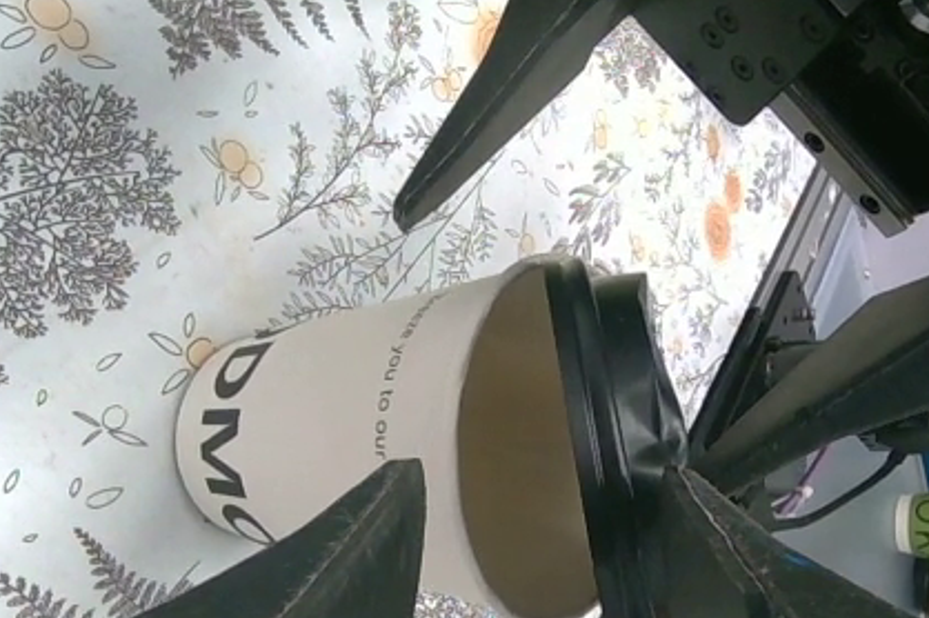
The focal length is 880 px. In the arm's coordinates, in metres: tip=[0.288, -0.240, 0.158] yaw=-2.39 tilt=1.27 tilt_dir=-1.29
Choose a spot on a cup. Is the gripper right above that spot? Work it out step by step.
Cup: pixel (518, 381)
Where the gripper would land: (106, 487)
Error right in the picture ≈ 0.019 m
Error up in the picture ≈ 0.022 m
Picture right, in the arm's axes = (cos(yaw), sin(yaw)) = (cos(-2.39), sin(-2.39)) = (-0.731, -0.683)
Picture up, in the arm's axes = (-sin(yaw), cos(yaw)) = (0.683, -0.731)
Move = error right * picture right + error up * picture up = 0.019 * (-0.731, -0.683) + 0.022 * (0.683, -0.731) = (0.001, -0.029) m
Target = tip + move = (0.288, -0.240) + (0.001, -0.029) = (0.289, -0.269) m
Length of the move = sqrt(0.001^2 + (-0.029)^2) = 0.029 m
Lined up (within 0.02 m)? 0.029 >= 0.02, so no
